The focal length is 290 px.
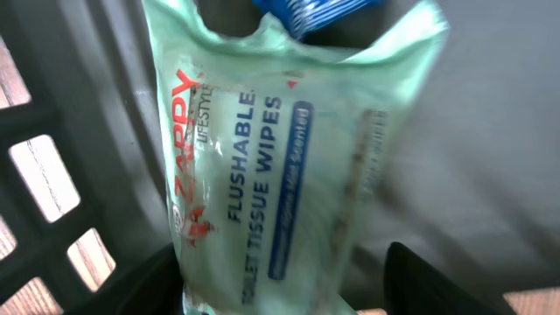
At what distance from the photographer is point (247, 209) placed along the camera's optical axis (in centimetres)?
6.8

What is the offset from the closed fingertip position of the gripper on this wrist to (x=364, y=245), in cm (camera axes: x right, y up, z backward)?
(3.8, -0.5, -3.0)

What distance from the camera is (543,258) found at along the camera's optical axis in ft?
0.391

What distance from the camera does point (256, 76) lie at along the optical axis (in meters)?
0.067

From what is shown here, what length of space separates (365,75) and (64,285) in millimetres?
108

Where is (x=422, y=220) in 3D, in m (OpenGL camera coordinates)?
(0.060, -0.026, -0.121)

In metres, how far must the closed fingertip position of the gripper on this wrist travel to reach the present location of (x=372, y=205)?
0.048

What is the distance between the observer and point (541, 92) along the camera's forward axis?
0.102m

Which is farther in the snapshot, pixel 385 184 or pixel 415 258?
pixel 385 184

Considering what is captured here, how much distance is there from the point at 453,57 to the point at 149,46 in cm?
10.6

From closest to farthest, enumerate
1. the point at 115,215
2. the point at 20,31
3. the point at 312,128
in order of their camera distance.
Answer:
the point at 312,128, the point at 20,31, the point at 115,215

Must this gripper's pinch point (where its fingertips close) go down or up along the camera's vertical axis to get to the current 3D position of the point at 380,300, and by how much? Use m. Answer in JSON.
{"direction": "down", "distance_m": 0.027}

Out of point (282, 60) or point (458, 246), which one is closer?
point (282, 60)

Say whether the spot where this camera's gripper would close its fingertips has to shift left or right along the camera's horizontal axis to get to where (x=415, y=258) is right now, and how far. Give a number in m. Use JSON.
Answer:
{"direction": "right", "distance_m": 0.037}

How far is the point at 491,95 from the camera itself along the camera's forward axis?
4.05 inches

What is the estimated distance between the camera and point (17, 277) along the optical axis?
0.248ft

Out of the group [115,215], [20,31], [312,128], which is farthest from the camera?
[115,215]

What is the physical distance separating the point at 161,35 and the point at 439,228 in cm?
12.7

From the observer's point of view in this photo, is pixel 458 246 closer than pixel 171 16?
No

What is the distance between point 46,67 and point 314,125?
0.089 m

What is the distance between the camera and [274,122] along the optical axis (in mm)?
63

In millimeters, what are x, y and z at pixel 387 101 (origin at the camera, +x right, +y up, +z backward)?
(25, 14, -68)

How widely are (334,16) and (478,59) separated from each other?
5.9 cm

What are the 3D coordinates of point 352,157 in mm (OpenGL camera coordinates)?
(16, 0, -64)

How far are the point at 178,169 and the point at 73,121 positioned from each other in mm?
54

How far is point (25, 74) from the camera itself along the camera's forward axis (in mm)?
84

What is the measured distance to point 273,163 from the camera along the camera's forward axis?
0.064 metres
